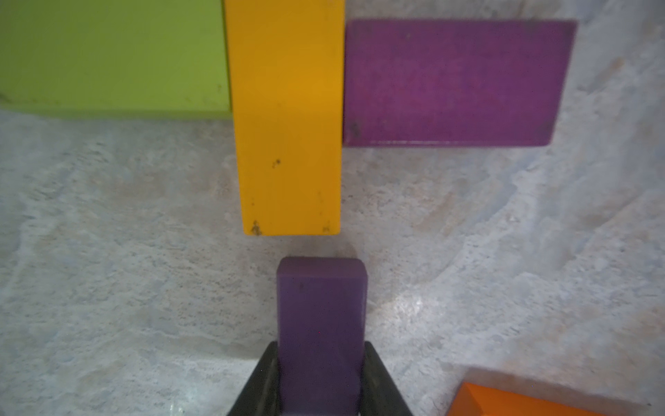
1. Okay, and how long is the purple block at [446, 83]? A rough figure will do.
about 6 centimetres
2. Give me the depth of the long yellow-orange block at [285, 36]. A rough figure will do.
about 6 centimetres
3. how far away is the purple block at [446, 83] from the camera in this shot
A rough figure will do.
about 6 centimetres
